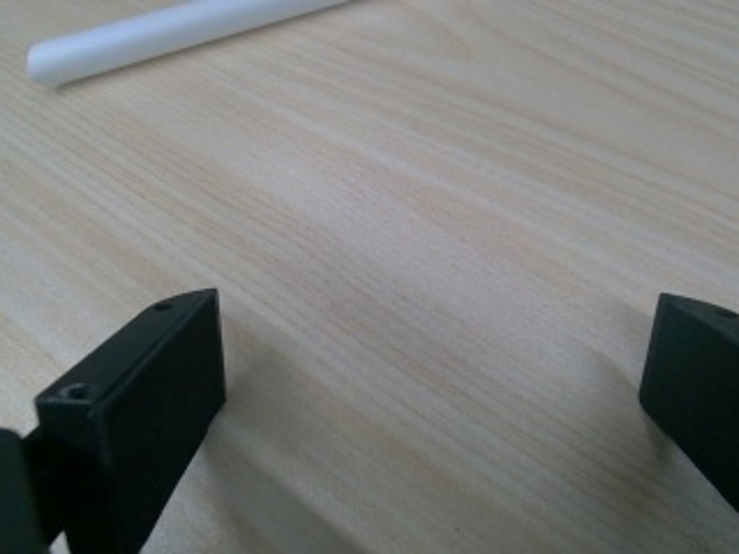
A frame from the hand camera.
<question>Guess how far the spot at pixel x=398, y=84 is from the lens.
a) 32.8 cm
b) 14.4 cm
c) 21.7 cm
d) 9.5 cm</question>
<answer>b</answer>
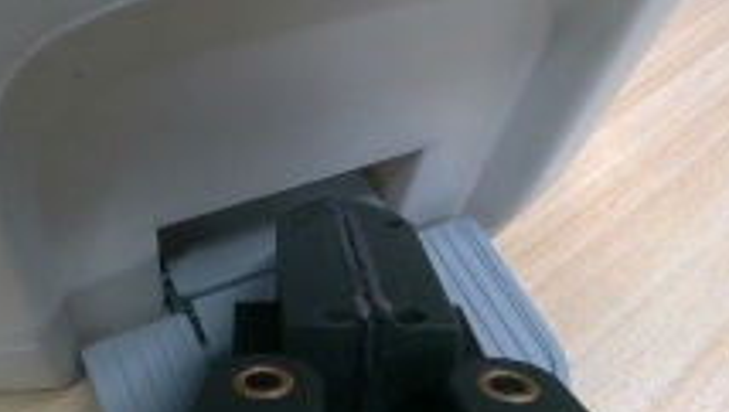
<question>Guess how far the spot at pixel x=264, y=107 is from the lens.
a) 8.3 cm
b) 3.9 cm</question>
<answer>a</answer>
